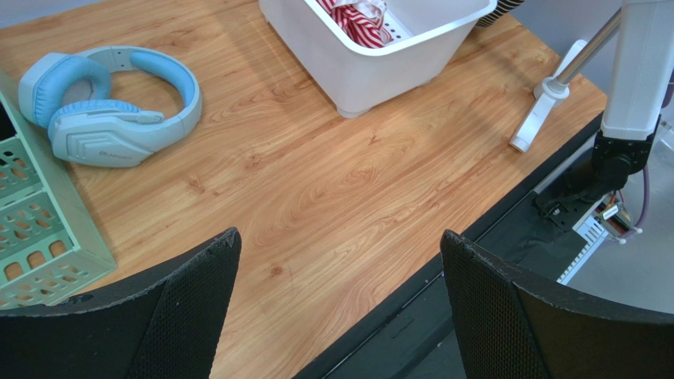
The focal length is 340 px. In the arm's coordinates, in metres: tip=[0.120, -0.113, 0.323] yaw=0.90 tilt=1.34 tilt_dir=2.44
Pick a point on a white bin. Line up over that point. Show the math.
White bin: at (364, 75)
Going straight down, the gripper lands at: (306, 319)
Gap right in the picture ≈ 0.056 m
Gap up in the picture ≈ 0.301 m
Picture right, in the arm's axes = (cos(yaw), sin(yaw)) = (cos(0.90), sin(0.90)) = (0.622, 0.783)
Picture up, in the arm's axes = (-sin(yaw), cos(yaw)) = (-0.783, 0.622)
Move = gap right · picture right + gap up · picture up = 0.056 · (0.622, 0.783) + 0.301 · (-0.783, 0.622) = (-0.201, 0.231) m
Goal = tip + move = (0.120, -0.113) + (-0.201, 0.231) = (-0.081, 0.118) m
Distance to move = √((-0.201)² + 0.231²) = 0.306 m
Already lined up (within 0.02 m)? 0.306 ≥ 0.02, so no
